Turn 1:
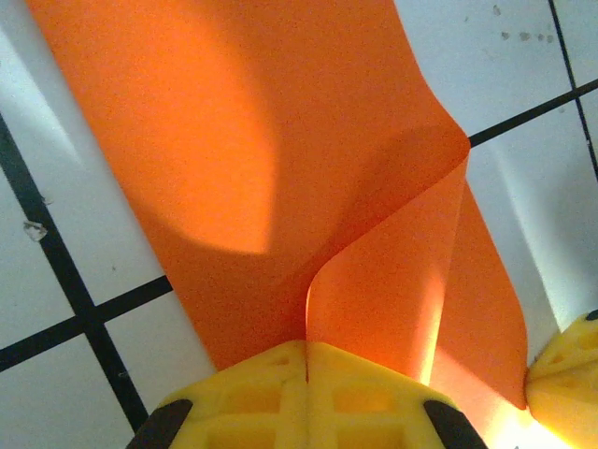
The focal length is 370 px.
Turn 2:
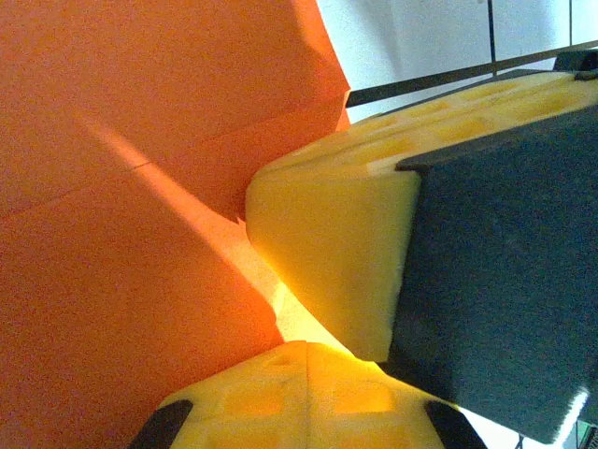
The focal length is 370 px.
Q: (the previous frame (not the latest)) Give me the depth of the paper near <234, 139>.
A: 9.1 cm.
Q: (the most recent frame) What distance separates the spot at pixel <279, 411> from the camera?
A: 6.3 cm.
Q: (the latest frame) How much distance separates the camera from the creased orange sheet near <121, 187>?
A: 6.5 cm.
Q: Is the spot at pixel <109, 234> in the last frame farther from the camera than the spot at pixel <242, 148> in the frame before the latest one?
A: No.
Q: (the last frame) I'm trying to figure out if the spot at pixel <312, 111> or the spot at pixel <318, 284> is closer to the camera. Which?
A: The spot at pixel <318, 284>.
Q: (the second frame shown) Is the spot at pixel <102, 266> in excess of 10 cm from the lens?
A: No.
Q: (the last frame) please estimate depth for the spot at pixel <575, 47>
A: 21.3 cm.
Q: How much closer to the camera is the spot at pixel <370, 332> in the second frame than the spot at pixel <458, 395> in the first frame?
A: 6.2 cm.
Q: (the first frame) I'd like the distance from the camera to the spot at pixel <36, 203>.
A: 7.3 cm.
